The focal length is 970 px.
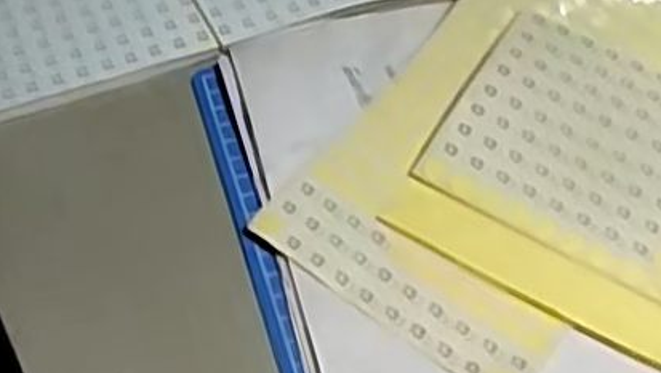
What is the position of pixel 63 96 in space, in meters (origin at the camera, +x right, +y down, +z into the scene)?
(-0.120, -0.040, 0.428)

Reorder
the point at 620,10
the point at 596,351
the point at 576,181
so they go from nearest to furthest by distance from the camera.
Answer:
the point at 596,351 < the point at 576,181 < the point at 620,10

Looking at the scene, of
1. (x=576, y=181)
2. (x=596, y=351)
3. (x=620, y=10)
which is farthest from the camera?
(x=620, y=10)

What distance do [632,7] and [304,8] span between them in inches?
6.01

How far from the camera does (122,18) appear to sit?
1.484 ft

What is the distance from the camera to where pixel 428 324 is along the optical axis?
1.223 ft

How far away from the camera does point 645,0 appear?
0.46 m

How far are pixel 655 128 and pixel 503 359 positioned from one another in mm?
130

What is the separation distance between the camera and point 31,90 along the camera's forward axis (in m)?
0.43

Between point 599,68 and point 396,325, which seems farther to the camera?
point 599,68

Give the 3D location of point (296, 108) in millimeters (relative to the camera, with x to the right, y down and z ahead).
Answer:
(-15, -35, 426)

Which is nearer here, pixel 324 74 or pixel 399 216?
pixel 399 216

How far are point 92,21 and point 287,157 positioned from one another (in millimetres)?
121

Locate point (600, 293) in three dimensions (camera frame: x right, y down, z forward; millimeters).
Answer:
(103, 41, 380)

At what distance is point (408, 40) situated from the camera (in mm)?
457

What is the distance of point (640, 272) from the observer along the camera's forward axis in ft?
1.27

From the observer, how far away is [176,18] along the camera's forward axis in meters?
0.45

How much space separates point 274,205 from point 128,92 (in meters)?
0.09

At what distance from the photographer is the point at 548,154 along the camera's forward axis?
16.26 inches

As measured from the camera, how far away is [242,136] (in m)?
0.42

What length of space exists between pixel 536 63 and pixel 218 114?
144 mm
